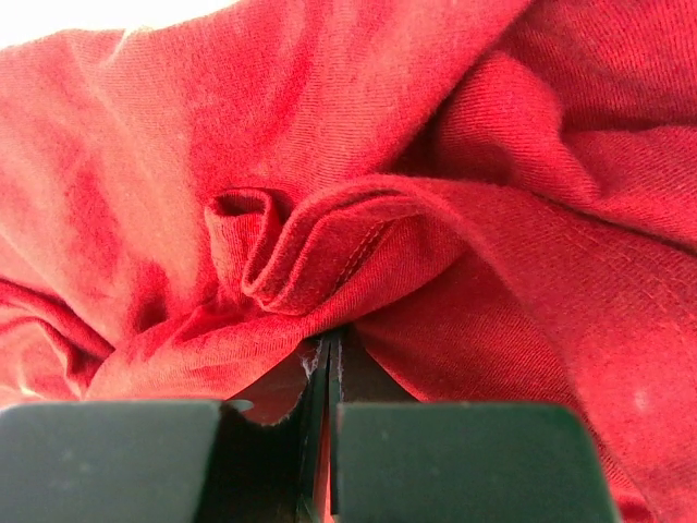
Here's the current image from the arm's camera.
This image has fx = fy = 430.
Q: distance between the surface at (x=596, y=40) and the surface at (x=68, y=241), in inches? 6.4 inches.
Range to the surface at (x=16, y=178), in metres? 0.140 metres.
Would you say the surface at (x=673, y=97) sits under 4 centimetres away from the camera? No.
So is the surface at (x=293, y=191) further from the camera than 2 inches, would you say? Yes.
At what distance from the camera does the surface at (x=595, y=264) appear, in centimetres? 8.5 centimetres.
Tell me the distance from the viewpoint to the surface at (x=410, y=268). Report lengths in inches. 4.2 inches.
